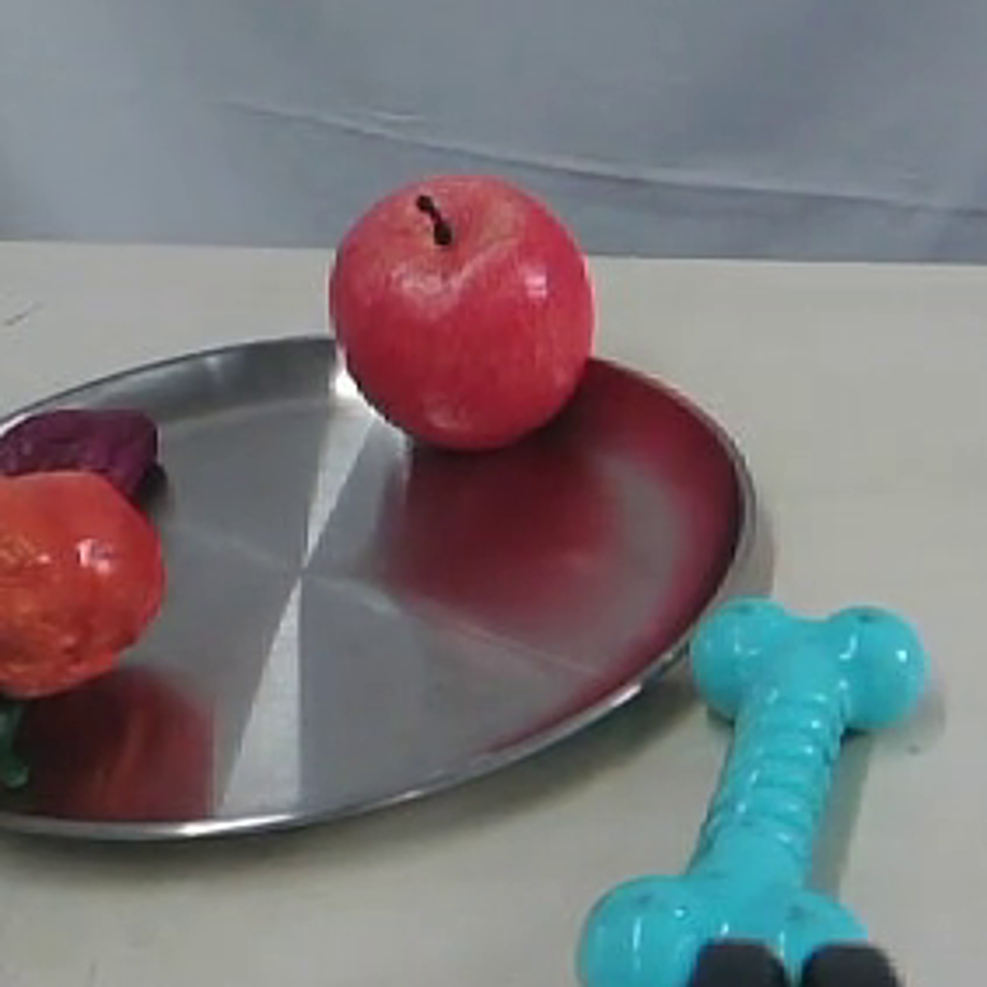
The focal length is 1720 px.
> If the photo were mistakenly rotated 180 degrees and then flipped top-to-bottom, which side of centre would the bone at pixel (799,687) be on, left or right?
left
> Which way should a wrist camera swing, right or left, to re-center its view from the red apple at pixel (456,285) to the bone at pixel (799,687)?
right
